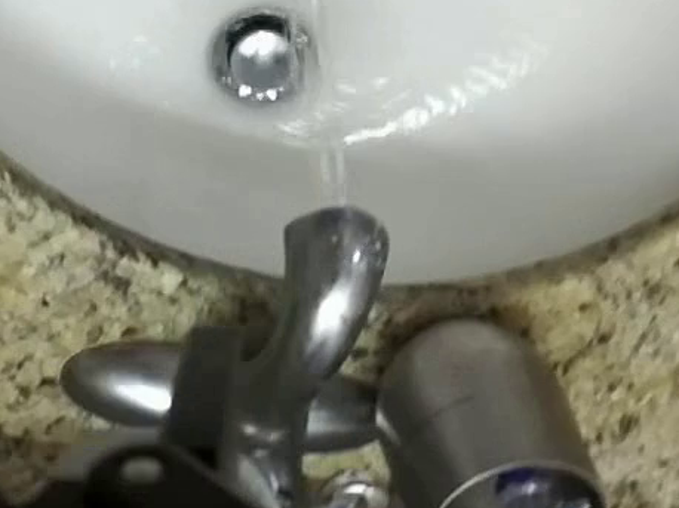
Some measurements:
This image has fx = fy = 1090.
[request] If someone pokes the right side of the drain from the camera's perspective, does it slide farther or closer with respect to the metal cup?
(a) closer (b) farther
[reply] b
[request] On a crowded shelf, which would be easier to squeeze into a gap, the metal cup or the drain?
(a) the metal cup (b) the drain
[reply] b
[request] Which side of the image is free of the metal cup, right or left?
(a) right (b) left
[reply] b
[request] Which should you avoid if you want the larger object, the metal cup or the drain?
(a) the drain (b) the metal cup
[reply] a
